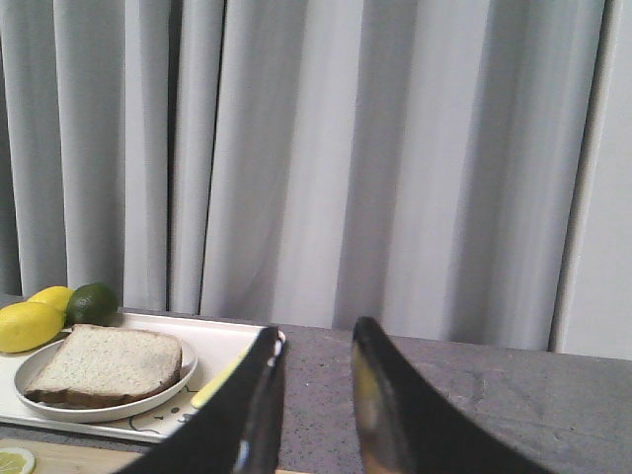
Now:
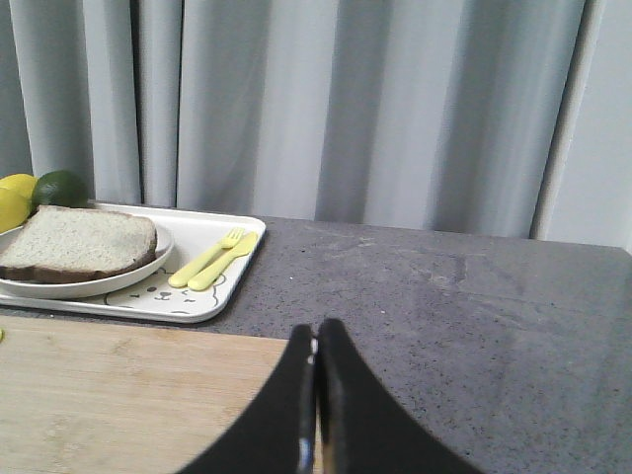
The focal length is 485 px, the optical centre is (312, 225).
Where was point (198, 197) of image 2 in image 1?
[221, 304]
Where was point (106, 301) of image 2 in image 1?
[131, 424]
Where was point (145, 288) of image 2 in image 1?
[169, 409]
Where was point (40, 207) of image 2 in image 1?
[76, 326]
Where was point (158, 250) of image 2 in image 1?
[182, 367]
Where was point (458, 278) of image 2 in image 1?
[476, 398]
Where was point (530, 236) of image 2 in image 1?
[548, 348]
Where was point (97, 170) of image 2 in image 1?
[127, 278]
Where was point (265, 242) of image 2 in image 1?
[284, 355]
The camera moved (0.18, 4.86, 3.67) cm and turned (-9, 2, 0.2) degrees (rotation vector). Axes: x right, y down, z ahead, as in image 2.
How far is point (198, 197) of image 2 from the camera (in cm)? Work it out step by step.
Match in image 1: (221, 304)
Lens distortion: small
With the camera's turn undone = (221, 304) rotated by (9, -2, -0.2) degrees = (205, 228)
Shift in y = 228 - 197 = 31 px
Pixels from centre = 228 - 225 = 3 px
Depth = (focal length * move down - pixels from centre * move ahead) / shift = (485 * 4.86 - 3 * 3.67) / 31 = (2357.1 - 11.01) / 31 = 2346.09 / 31 = 75.7 cm
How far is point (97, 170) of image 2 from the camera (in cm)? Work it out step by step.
Match in image 1: (127, 278)
Lens distortion: small
With the camera's turn undone = (127, 278) rotated by (9, -2, -0.2) degrees = (108, 202)
Shift in y = 202 - 170 = 32 px
Pixels from centre = 202 - 225 = -23 px
Depth = (focal length * move down - pixels from centre * move ahead) / shift = (485 * 4.86 - (-23) * 3.67) / 32 = (2357.1 - (-84.41)) / 32 = 2441.51 / 32 = 76.3 cm
